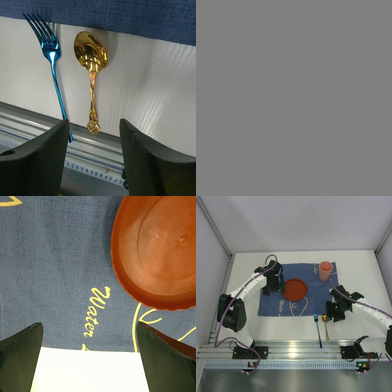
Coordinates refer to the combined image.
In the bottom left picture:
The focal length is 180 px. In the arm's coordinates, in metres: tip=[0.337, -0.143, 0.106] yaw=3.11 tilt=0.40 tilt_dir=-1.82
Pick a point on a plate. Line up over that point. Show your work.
Plate: pixel (175, 250)
Going straight down, the gripper lands at: (83, 287)
Error right in the image ≈ 0.110 m
Error up in the image ≈ 0.044 m
Image right, in the arm's axes = (cos(yaw), sin(yaw)) = (cos(3.11), sin(3.11)) = (-1.000, 0.032)
Image up, in the arm's axes = (-sin(yaw), cos(yaw)) = (-0.032, -1.000)
Move = error right × image right + error up × image up = 0.110 × (-1.000, 0.032) + 0.044 × (-0.032, -1.000) = (-0.111, -0.040) m
New position = tip + move = (0.337, -0.143) + (-0.111, -0.040) = (0.226, -0.183) m
Length of the move = √((-0.111)² + (-0.040)²) = 0.118 m
Lined up before the move (within 0.02 m)? 0.118 ≥ 0.02, so no
